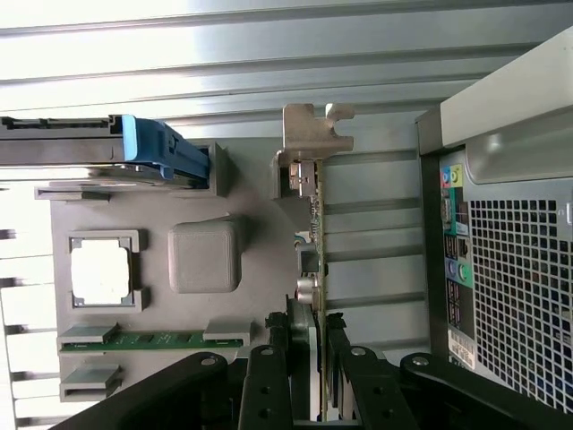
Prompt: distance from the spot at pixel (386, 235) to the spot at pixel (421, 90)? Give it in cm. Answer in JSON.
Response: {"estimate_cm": 12.2}

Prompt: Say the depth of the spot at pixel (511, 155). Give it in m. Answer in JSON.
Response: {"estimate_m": 0.195}

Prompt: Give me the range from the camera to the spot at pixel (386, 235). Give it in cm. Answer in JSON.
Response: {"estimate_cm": 29.2}

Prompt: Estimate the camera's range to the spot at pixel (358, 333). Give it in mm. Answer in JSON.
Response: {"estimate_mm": 295}

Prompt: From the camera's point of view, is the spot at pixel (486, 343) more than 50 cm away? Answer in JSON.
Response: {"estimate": false}

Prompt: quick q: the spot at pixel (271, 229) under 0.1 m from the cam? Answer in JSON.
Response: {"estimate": false}

